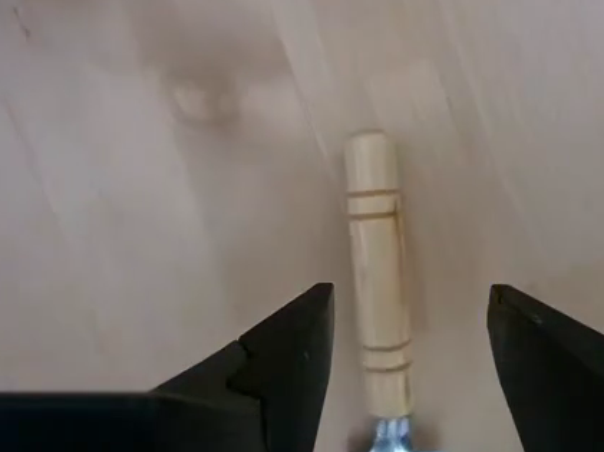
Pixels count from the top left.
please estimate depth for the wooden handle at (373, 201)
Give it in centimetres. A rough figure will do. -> Roughly 15 cm.
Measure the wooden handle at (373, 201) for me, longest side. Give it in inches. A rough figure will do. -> 4 in.
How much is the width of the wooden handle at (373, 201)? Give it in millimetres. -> roughly 16 mm
